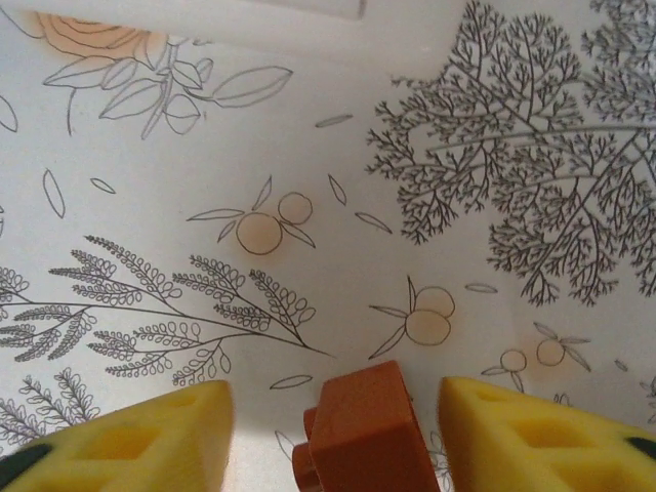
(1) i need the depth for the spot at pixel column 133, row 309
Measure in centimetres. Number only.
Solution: 10.4
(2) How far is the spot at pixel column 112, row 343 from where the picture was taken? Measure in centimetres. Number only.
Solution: 10.5
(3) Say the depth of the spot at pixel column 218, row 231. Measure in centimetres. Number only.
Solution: 10.1
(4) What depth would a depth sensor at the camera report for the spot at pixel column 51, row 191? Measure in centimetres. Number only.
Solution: 10.4
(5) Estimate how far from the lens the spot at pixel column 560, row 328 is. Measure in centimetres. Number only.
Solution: 9.7
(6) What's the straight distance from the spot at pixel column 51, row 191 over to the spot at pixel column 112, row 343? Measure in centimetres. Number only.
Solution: 4.3
